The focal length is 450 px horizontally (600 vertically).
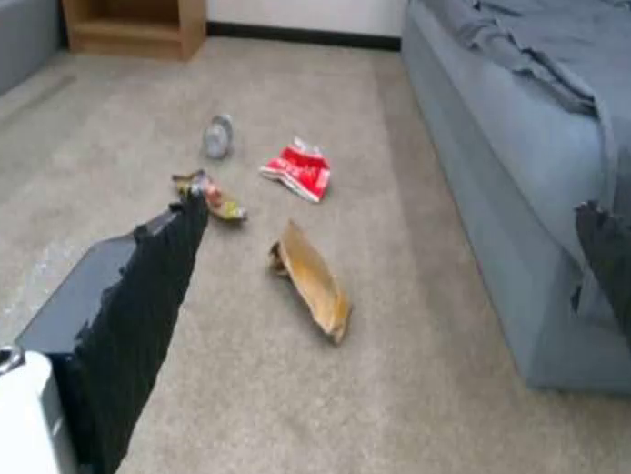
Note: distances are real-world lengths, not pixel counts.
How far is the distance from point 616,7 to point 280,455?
1.052 m

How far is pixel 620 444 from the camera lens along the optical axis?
54.9 cm

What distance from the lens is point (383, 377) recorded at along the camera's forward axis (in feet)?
2.042

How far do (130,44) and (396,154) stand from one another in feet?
3.379

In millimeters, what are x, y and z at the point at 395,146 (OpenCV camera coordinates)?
(219, -183, 1175)

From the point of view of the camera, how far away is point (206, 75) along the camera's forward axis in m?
1.498

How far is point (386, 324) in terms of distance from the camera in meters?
0.698

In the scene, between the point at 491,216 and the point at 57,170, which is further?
the point at 57,170

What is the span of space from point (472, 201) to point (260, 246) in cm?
40.7

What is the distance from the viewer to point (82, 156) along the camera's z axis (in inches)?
41.07

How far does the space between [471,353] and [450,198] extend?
0.391 metres

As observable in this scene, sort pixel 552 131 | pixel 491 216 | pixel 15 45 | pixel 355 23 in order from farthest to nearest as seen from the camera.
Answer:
1. pixel 355 23
2. pixel 15 45
3. pixel 491 216
4. pixel 552 131

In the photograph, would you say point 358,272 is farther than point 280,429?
Yes

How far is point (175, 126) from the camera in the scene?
119.4 centimetres

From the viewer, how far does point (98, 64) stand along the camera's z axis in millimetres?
1521

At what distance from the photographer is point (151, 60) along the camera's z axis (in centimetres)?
158.9

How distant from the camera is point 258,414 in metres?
0.576

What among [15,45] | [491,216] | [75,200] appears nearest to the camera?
[491,216]

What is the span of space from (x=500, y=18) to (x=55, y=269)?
2.776 ft

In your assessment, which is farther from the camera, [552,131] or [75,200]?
[75,200]

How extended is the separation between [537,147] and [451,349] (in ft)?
0.858

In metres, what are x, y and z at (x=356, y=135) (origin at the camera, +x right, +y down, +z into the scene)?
(0.117, -0.212, 1.211)

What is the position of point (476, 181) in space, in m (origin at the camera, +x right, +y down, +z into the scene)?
(0.302, -0.078, 0.799)
